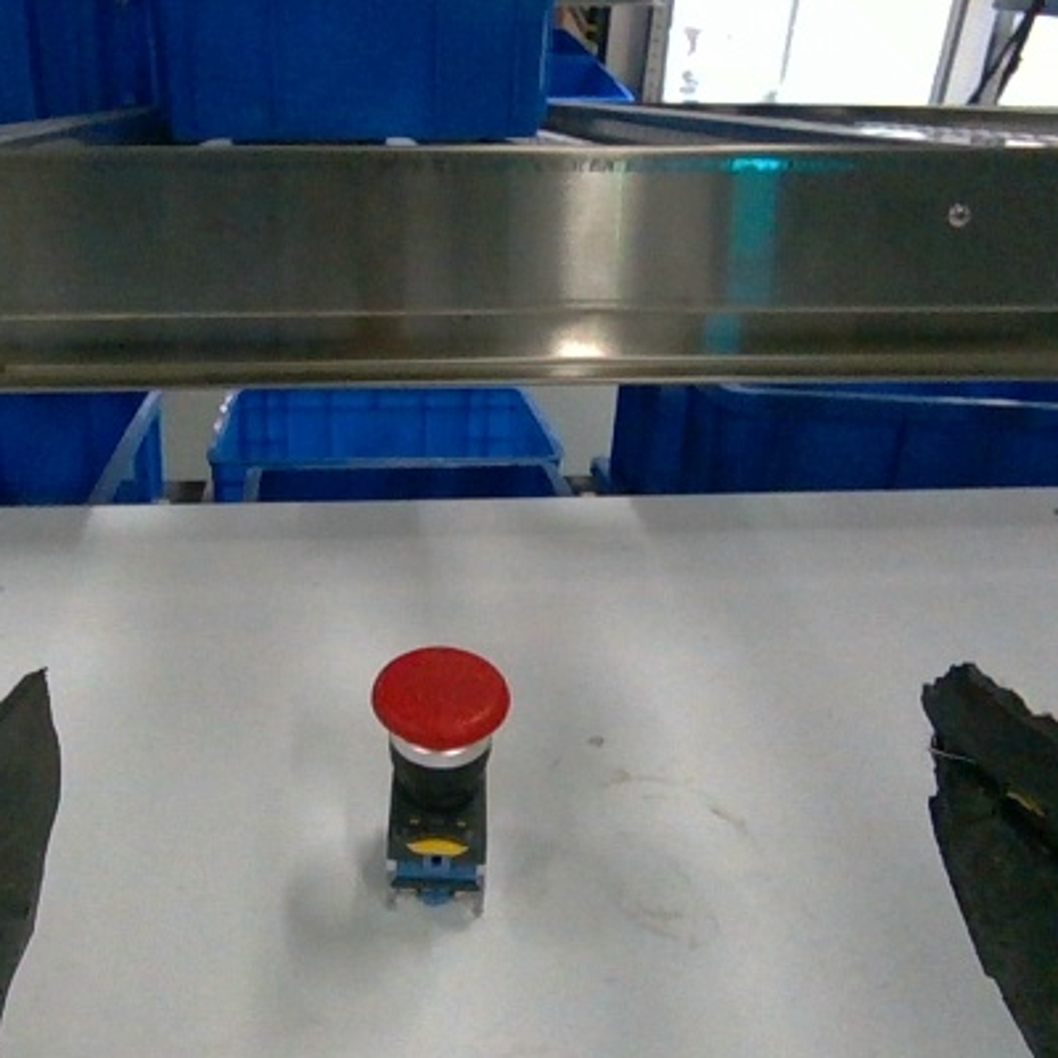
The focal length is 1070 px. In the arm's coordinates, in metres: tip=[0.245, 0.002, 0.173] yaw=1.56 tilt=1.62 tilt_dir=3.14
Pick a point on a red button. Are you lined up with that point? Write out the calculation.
Red button: pixel (437, 773)
Spot straight below the gripper: below the picture
Offset right in the picture ≈ 0.005 m
Offset up in the picture ≈ 0.145 m
Picture right, in the arm's axes = (cos(yaw), sin(yaw)) = (cos(1.56), sin(1.56)) = (0.011, 1.000)
Picture up, in the arm's axes = (-sin(yaw), cos(yaw)) = (-1.000, 0.011)
Move = offset right · picture right + offset up · picture up = 0.005 · (0.011, 1.000) + 0.145 · (-1.000, 0.011) = (-0.145, 0.007) m
Target = tip + move = (0.245, 0.002) + (-0.145, 0.007) = (0.100, 0.009) m
Length of the move = √((-0.145)² + 0.007²) = 0.145 m
Lined up (within 0.02 m)? 0.145 ≥ 0.02, so no
